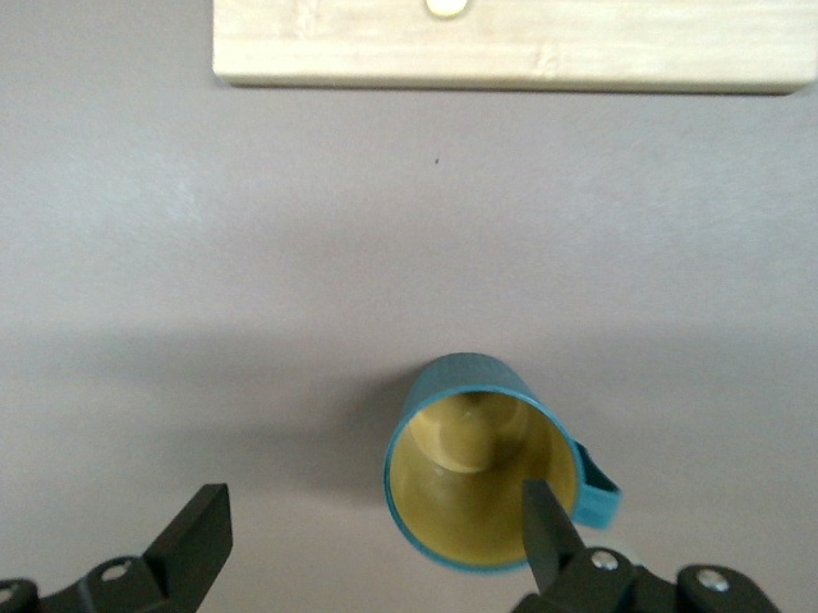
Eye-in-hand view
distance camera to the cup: 287 millimetres
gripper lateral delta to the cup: Right: 49 millimetres
